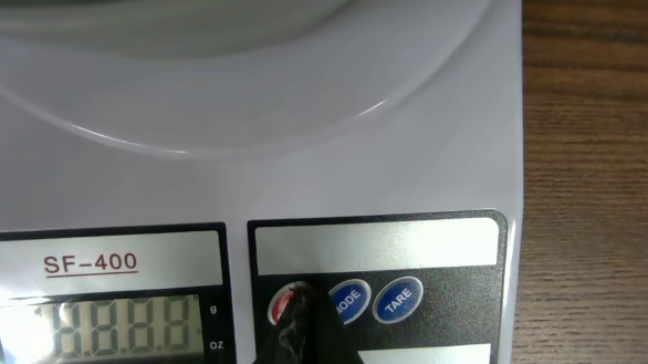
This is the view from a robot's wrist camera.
Now determine: the spot at [227, 185] or the spot at [610, 268], which is farther from the camera?
the spot at [610, 268]
closest to cam between the spot at [627, 39] and the spot at [90, 353]?
the spot at [90, 353]
How much distance lies between the spot at [627, 39] and the spot at [610, 268], point to point?
around 3.0 inches
Camera-to-spot at [179, 93] range?
around 3.4 inches
Measure the straight-line distance from the spot at [90, 353] to the spot at [179, 93].
around 2.8 inches
